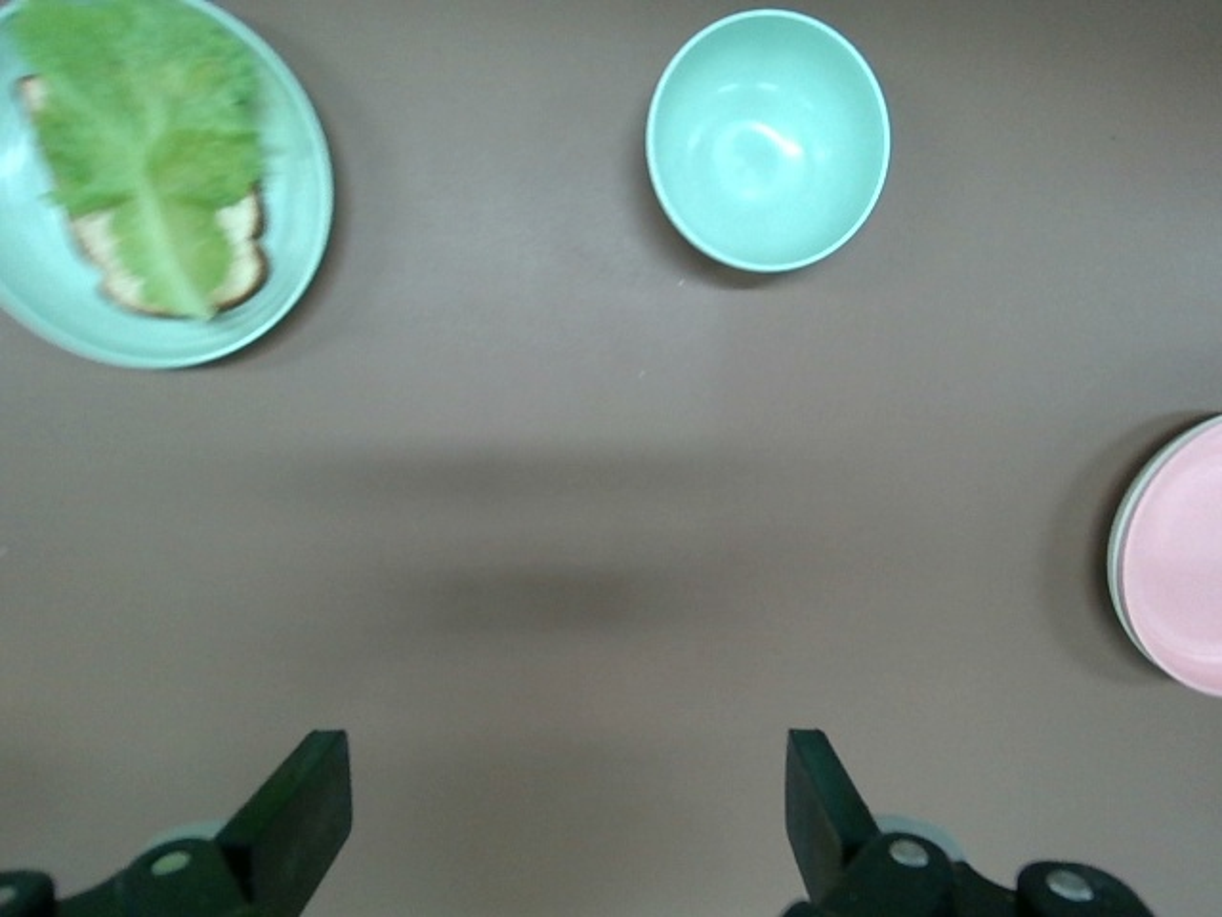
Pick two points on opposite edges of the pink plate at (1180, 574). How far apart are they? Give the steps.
Actual span ~ 16.0 cm
Edge pixels: (1163, 447), (1163, 671)
Apparent span = 671 - 447 = 224 px
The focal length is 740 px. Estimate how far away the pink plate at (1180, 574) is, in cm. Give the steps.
Depth = focal length * actual span / apparent span = 740 * 16.0 / 224 = 52.9 cm
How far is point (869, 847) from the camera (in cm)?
10.8
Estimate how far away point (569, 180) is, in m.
0.442
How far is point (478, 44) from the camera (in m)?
0.425
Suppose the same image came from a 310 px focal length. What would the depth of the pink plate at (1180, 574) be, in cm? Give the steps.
Depth = focal length * actual span / apparent span = 310 * 16.0 / 224 = 22.1 cm
